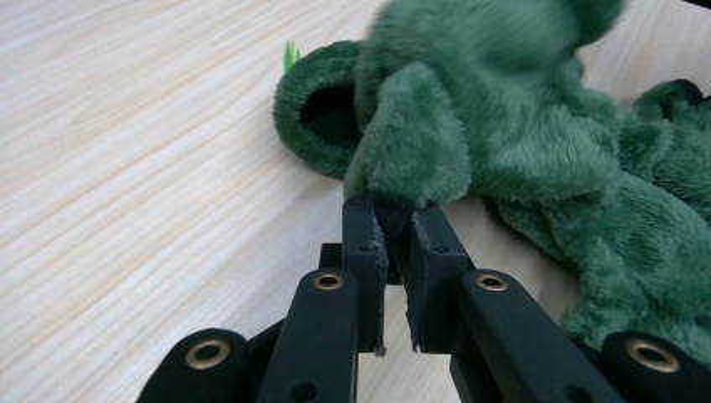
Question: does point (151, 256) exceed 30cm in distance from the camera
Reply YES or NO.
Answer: NO

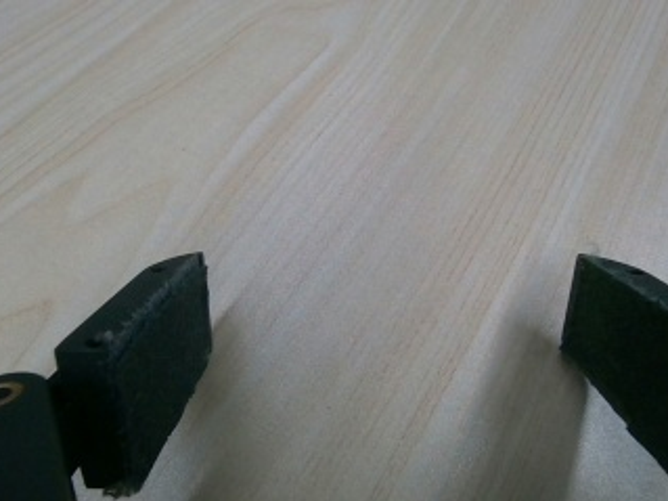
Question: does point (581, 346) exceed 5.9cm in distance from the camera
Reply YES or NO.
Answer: YES

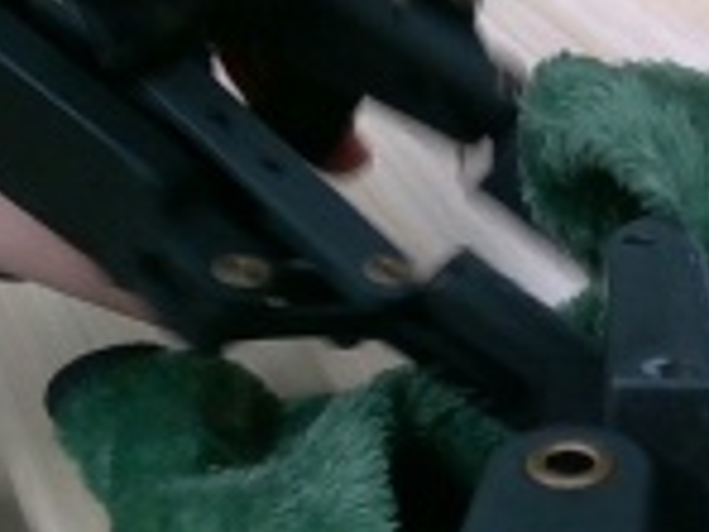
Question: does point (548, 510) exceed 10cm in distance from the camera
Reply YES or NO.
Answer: NO

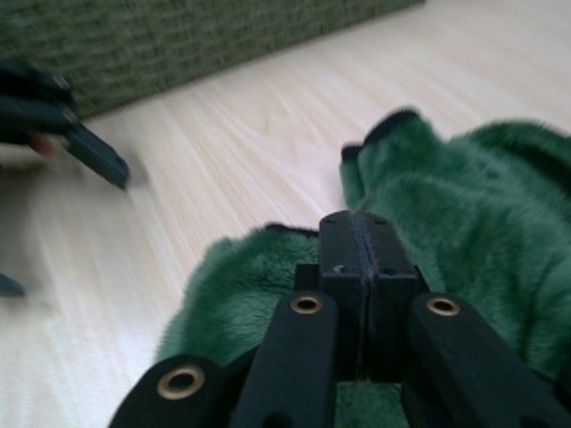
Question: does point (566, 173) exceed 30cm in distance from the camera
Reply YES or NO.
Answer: NO

